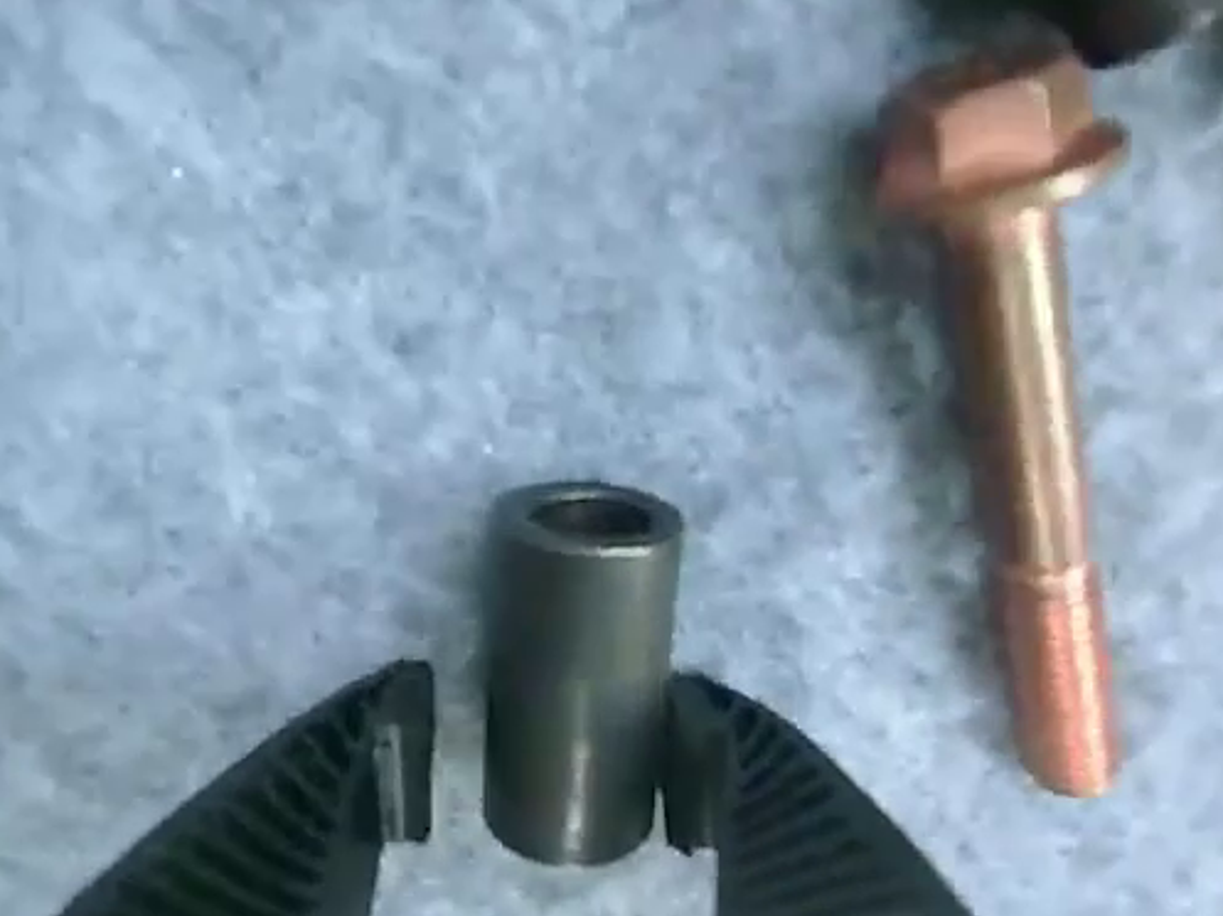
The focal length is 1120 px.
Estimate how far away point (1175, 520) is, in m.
0.11
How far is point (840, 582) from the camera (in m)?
0.11
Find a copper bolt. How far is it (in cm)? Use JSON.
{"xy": [1027, 419], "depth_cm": 9.5}
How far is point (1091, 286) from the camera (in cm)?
9.8
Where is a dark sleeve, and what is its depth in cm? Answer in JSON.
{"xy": [584, 616], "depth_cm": 9.4}
